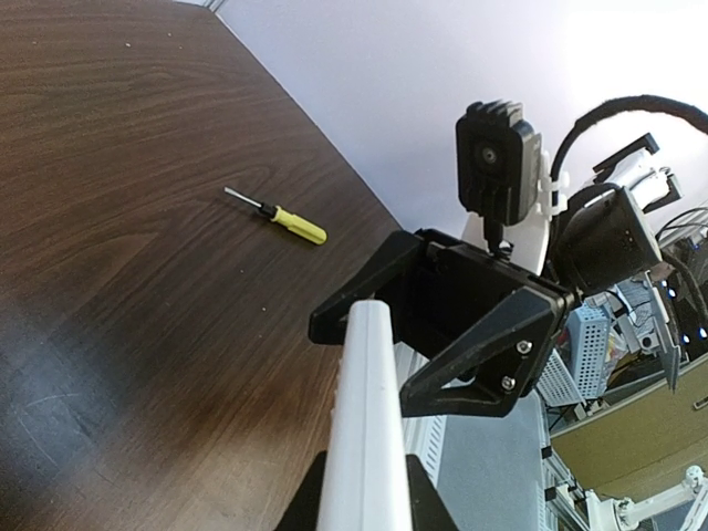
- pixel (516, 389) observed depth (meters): 0.163
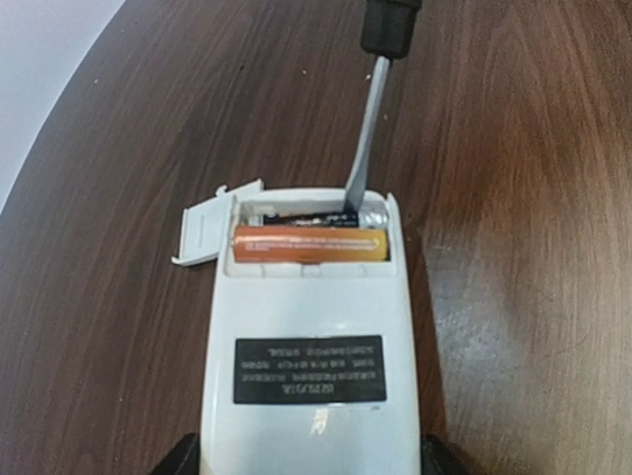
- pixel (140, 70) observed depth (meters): 0.340
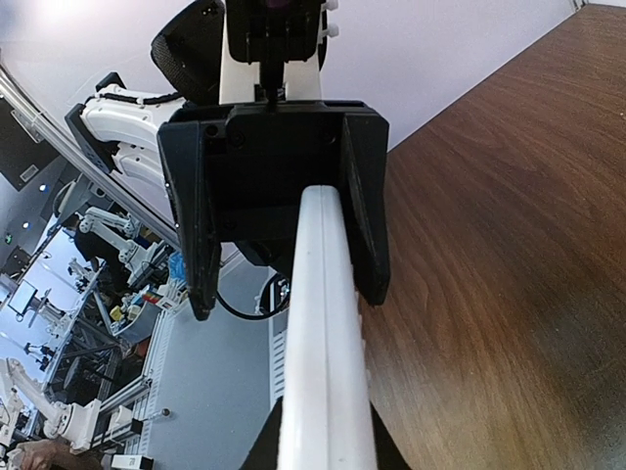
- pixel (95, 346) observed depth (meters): 2.764
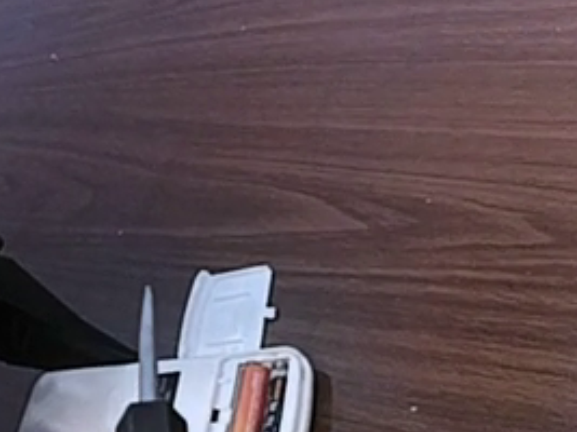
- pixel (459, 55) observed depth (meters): 0.358
